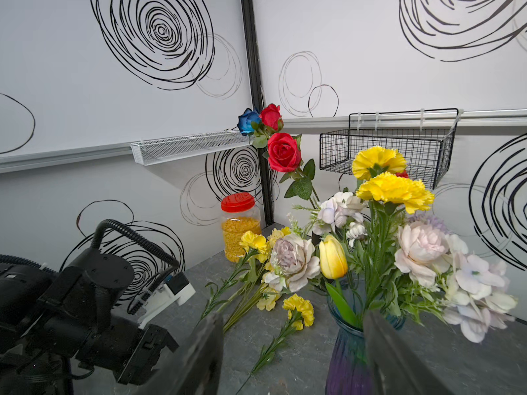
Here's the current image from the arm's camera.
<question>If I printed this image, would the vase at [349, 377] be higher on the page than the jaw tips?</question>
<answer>no</answer>
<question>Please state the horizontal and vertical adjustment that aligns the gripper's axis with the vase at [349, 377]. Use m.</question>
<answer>right: 0.076 / down: 0.256</answer>
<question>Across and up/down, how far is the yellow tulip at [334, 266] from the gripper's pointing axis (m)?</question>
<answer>right: 0.045 / down: 0.092</answer>
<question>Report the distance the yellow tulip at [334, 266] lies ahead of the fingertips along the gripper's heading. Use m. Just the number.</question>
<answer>0.131</answer>
